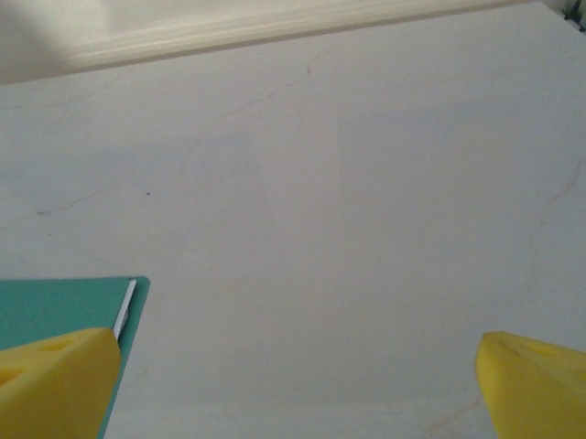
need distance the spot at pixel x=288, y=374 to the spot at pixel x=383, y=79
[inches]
10.2in
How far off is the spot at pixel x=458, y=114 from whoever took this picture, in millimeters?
266mm
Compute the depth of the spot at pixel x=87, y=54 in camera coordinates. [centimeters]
41.1cm
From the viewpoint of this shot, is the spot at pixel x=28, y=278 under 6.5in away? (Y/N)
N
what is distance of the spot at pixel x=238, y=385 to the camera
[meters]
0.161m
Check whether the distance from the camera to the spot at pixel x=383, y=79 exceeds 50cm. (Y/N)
N
